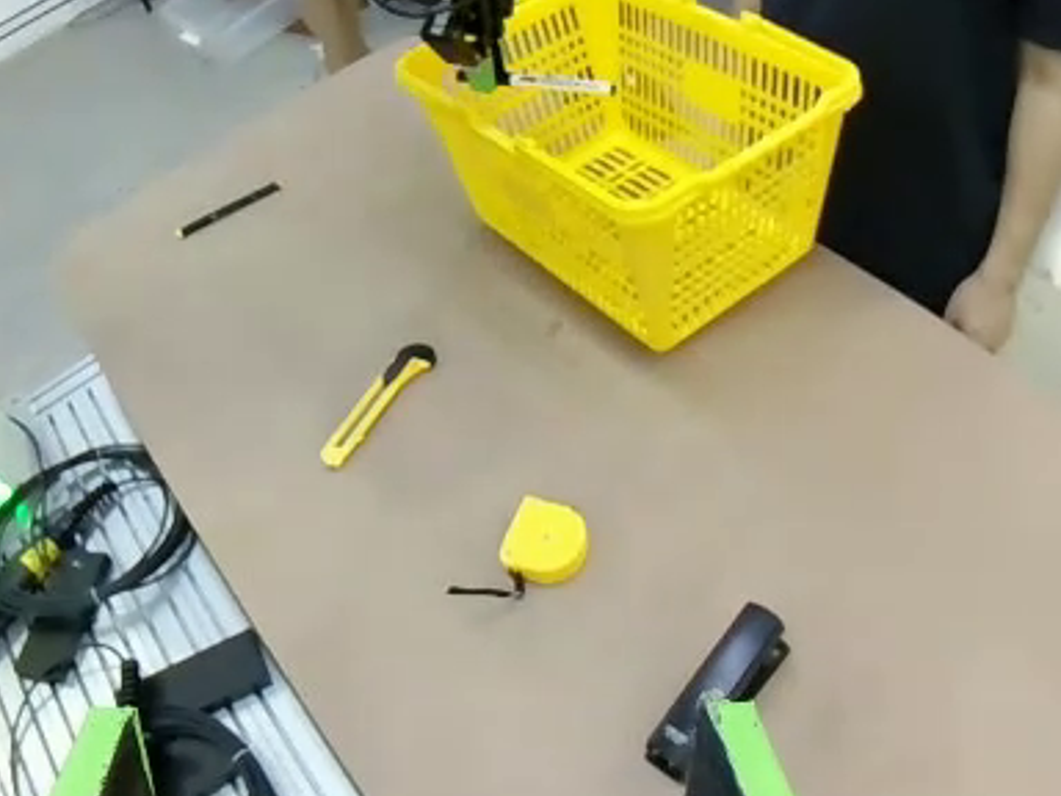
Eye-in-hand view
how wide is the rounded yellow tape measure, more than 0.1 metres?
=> No.
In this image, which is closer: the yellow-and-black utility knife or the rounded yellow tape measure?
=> The rounded yellow tape measure.
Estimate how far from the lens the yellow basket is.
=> 0.717 metres.
